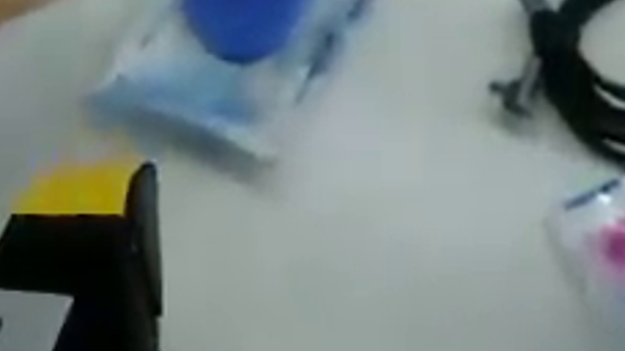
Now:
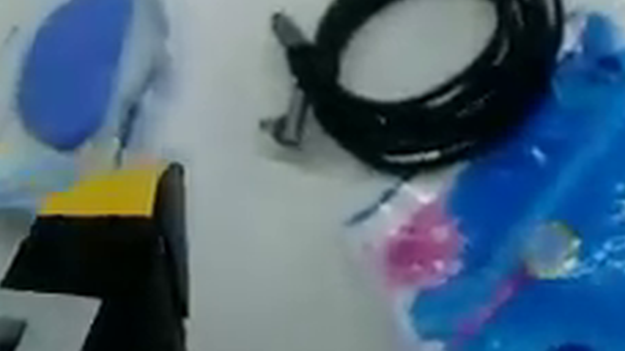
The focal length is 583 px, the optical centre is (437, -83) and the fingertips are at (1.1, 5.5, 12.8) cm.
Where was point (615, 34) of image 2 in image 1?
out of view
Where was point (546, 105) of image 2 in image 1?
out of view
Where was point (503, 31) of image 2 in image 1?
out of view
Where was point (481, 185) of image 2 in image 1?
out of view
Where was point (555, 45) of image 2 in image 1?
out of view
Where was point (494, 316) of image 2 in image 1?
out of view
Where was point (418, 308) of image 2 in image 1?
out of view
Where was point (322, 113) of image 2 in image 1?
[551, 87]
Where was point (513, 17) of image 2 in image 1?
out of view
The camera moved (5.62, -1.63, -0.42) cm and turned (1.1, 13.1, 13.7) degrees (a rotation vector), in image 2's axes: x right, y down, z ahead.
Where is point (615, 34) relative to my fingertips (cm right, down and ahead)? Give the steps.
Same point in image 1: out of view, so can't triangulate
Depth by eye ≈ 20.3 cm
Right of the camera ≈ 6.5 cm
Down from the camera ≈ 4.3 cm
From the fingertips = (right, down, depth) - fingertips = (6.5, 4.3, 20.3) - (1.1, 5.5, 12.8) = (5.4, -1.2, 7.5) cm
If I closed now, would that point be between the fingertips? no
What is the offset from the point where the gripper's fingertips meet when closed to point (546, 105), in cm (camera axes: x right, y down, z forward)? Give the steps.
Same point in image 1: out of view, so can't triangulate
Depth by eye ≈ 19.4 cm
Right of the camera ≈ 3.8 cm
Down from the camera ≈ 6.6 cm
From the fingertips = (right, down, depth) - fingertips = (3.8, 6.6, 19.4) - (1.1, 5.5, 12.8) = (2.7, 1.1, 6.6) cm
If I closed now, would that point be between the fingertips? no
